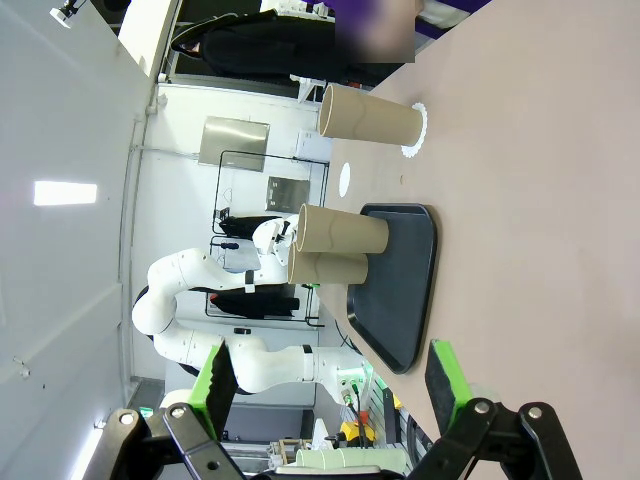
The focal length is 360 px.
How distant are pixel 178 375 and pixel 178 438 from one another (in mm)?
4718

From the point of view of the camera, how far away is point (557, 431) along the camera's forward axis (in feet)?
0.25

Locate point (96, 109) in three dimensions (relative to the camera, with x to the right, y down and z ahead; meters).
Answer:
(-1.937, -1.174, 2.473)

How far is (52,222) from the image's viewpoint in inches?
81.62

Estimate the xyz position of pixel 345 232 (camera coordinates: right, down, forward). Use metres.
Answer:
(0.033, -0.028, 0.626)

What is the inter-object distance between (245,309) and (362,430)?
3.41 meters

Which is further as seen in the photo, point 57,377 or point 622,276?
point 57,377

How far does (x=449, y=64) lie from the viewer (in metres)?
0.48

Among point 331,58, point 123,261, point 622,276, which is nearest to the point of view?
point 622,276

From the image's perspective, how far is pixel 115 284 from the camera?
3.48 metres

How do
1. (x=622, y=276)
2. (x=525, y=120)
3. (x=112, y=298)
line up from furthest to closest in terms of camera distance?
(x=112, y=298), (x=525, y=120), (x=622, y=276)

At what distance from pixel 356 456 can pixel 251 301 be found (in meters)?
3.58

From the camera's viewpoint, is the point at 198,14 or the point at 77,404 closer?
the point at 77,404

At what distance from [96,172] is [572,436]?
3470 millimetres

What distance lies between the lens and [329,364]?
1.03 metres

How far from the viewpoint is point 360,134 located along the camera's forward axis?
54.9 cm

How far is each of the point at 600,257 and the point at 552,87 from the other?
172mm

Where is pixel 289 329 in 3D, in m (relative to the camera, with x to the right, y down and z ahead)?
(-0.459, 0.997, 4.411)

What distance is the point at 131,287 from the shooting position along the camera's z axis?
3.89 m

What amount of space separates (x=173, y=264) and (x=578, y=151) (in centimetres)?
107.2

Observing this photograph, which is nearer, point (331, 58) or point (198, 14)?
point (331, 58)

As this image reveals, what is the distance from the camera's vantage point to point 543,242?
0.30 metres

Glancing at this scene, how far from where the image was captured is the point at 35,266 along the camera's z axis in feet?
6.15
